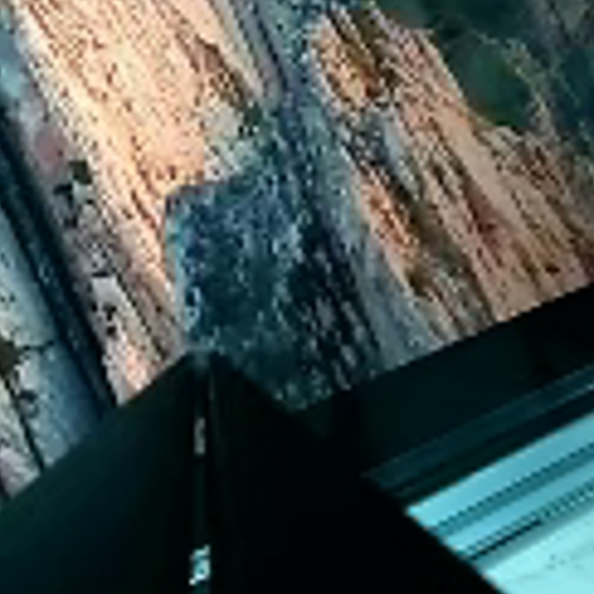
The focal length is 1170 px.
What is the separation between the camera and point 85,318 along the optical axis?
500 mm

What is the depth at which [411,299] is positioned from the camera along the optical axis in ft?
1.920

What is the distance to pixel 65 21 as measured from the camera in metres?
0.502

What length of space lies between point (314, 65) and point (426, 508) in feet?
0.724

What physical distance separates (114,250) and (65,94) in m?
0.072

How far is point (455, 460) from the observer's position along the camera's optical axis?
0.593 meters

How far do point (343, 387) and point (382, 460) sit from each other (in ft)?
0.133

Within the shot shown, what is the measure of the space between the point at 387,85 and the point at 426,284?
101 mm

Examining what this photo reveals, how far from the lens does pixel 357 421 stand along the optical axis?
1.855ft

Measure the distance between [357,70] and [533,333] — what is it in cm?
16.5

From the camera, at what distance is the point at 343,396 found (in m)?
0.562

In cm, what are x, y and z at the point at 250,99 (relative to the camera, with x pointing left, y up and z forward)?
(2.1, 9.3, 54.6)

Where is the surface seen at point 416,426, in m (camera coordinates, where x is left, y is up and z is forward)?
(-0.057, -0.062, 0.584)

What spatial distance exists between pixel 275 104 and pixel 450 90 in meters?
0.103

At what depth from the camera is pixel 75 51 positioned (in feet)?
1.654

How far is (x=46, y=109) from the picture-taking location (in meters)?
0.496

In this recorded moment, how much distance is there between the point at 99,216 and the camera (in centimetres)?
50.6

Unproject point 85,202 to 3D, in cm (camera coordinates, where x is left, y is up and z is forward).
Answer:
(9.2, 4.1, 50.3)
